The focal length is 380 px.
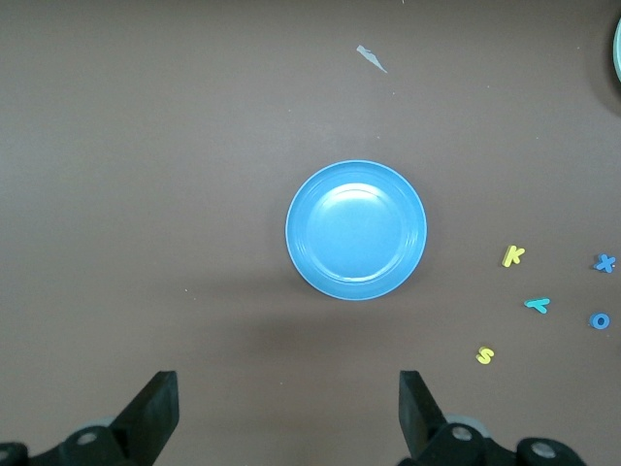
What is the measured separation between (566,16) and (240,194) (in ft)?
1.74

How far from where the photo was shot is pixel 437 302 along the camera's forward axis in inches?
22.18

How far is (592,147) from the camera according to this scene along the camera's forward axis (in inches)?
21.47

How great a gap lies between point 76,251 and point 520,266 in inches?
26.03

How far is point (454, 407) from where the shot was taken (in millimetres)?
578

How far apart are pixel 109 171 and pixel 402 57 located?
0.45 meters

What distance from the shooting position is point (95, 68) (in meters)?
0.53

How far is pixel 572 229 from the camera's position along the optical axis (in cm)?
55.6

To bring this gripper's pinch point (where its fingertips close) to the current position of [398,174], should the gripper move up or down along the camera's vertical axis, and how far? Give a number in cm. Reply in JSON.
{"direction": "up", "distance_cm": 14.9}

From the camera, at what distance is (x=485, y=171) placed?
0.55 meters

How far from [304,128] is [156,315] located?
351 millimetres

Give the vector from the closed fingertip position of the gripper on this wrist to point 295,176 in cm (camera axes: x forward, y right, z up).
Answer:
(38.0, -1.6, 15.0)

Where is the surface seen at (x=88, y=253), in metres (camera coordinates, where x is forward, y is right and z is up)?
(0.551, -0.332, -0.024)

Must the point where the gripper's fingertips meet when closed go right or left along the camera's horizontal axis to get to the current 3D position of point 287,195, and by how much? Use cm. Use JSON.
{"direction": "left", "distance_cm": 2.7}

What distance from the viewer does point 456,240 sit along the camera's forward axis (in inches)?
21.86

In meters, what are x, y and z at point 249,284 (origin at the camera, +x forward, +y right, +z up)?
(0.558, -0.094, -0.071)

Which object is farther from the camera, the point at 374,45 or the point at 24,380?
the point at 24,380

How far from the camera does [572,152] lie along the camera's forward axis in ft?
1.79

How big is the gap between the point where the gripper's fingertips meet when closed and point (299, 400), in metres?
0.45

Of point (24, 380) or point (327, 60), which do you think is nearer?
point (327, 60)

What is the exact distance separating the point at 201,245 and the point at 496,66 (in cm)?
49.8

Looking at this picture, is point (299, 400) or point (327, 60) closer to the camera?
point (327, 60)

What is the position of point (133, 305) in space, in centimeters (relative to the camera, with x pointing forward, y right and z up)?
(55.9, -26.9, -10.2)

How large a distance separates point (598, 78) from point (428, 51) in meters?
0.25

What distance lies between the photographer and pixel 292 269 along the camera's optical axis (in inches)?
21.91
